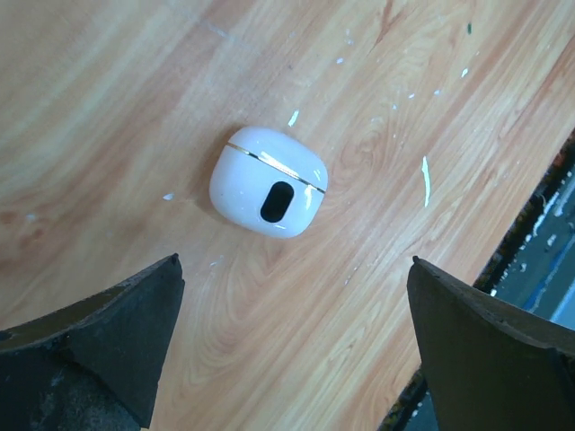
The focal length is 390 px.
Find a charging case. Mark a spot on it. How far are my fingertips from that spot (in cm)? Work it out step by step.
Where the fingertips would meet: at (295, 264), depth ≈ 14.9 cm
Charging case: at (269, 180), depth ≈ 16.4 cm
Ahead = object depth − fingertip depth = 16.4 − 14.9 = 1.5 cm
Right of the fingertips ≈ -1.1 cm
Down from the fingertips ≈ -3.4 cm
Distance = √(ahead² + right² + down²) = √(1.5² + (-1.1)² + (-3.4)²) = 3.9 cm
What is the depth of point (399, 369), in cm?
29.1
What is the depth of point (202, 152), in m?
0.172
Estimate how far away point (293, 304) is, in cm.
22.2
